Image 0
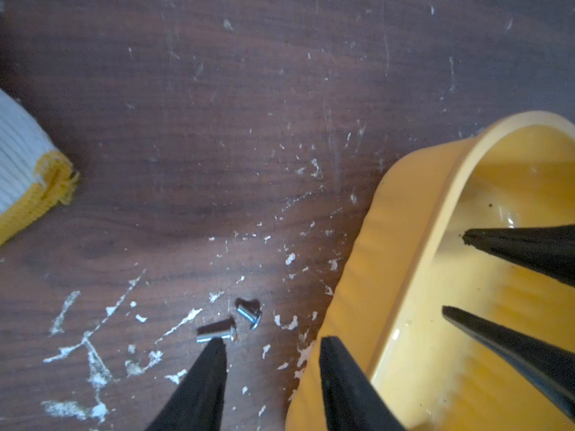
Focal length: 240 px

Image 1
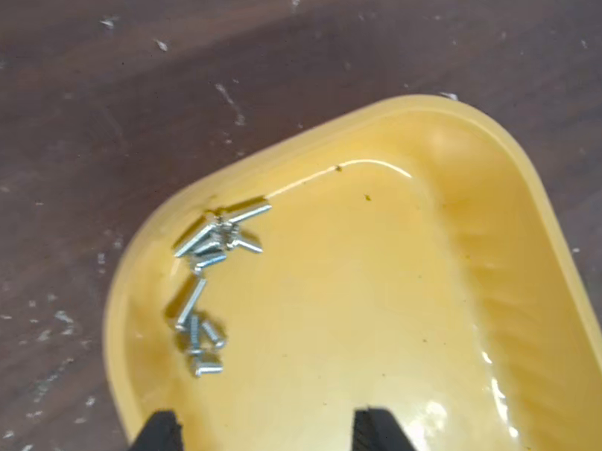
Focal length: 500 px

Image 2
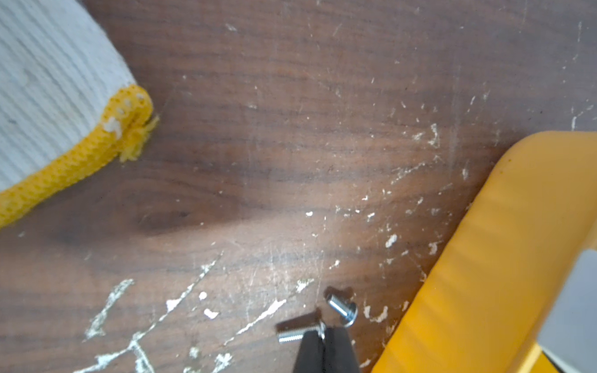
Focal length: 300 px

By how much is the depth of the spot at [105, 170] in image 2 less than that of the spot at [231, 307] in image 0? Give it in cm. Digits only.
4.2

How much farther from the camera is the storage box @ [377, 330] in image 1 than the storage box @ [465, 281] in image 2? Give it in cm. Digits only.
10.8

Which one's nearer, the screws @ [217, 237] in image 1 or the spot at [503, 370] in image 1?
screws @ [217, 237] in image 1

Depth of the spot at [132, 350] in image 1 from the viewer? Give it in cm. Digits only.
17.2

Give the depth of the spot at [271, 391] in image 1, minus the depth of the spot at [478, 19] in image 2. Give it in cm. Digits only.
10.0

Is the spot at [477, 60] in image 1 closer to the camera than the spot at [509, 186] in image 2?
no

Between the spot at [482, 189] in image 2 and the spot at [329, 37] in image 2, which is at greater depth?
spot at [482, 189] in image 2

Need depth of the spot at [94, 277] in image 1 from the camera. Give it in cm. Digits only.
22.0

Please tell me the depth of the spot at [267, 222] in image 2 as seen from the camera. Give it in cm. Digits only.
13.1

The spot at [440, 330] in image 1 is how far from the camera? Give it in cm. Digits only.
25.8

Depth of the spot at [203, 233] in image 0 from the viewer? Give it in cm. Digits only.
13.8

